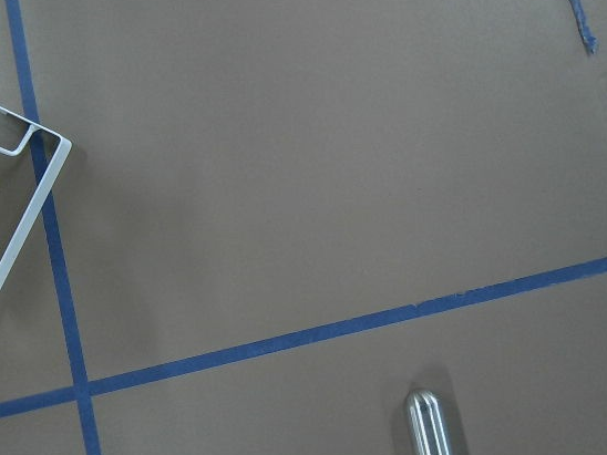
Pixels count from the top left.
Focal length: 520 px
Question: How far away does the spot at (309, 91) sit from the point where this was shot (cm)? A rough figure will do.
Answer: Looks like 37 cm.

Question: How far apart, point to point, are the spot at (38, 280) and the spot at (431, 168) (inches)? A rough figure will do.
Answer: About 11 in apart.

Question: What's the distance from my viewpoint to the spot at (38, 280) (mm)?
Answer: That's 360 mm.

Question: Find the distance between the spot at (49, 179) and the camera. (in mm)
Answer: The depth is 364 mm.

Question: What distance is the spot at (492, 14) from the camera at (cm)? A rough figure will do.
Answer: I'd say 38 cm.

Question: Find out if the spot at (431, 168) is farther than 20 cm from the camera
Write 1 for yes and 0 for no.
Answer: 1

